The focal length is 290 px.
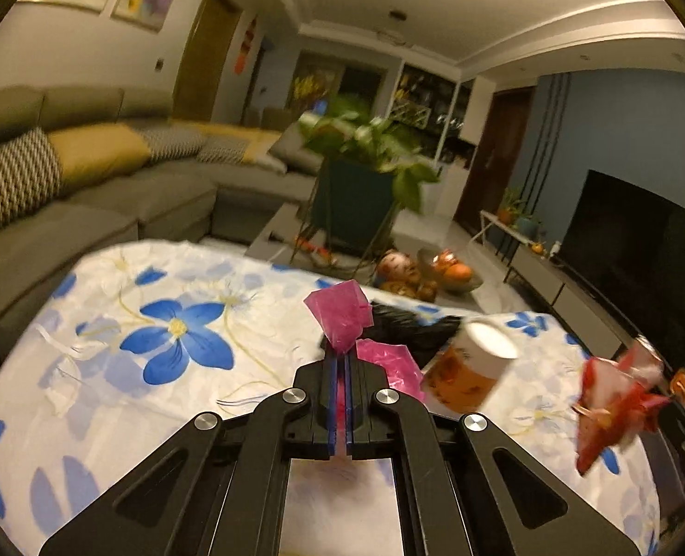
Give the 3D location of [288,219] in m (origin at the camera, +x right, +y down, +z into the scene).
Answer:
(-0.194, -0.211, 0.986)

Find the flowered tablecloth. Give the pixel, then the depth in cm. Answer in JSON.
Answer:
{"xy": [178, 334], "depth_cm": 19.6}

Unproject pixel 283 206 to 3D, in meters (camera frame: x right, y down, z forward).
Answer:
(-0.242, -0.290, 1.110)

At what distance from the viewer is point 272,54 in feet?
12.065

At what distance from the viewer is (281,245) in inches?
30.32

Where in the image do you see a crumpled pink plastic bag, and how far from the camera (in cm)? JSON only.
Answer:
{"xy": [340, 313], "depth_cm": 10.5}

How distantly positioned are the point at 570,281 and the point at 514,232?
815 mm

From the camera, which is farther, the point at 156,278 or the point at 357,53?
the point at 357,53

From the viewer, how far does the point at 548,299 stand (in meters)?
1.668

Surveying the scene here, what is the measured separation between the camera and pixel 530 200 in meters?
2.512

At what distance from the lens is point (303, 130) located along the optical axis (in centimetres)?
41.4

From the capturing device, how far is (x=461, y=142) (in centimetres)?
400.7

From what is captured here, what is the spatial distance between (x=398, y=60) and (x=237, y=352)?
531.5 cm

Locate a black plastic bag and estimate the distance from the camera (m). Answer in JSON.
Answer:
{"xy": [405, 329], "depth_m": 0.216}

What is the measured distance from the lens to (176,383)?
157mm

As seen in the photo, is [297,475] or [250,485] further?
[297,475]

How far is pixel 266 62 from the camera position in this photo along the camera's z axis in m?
3.743

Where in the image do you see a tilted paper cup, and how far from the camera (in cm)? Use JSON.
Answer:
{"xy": [474, 362], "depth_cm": 19.0}

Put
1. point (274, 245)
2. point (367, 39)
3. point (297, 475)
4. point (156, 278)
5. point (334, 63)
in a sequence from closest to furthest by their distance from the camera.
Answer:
1. point (297, 475)
2. point (156, 278)
3. point (274, 245)
4. point (367, 39)
5. point (334, 63)

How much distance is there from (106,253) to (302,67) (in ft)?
16.933

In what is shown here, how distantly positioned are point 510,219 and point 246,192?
2.429 meters
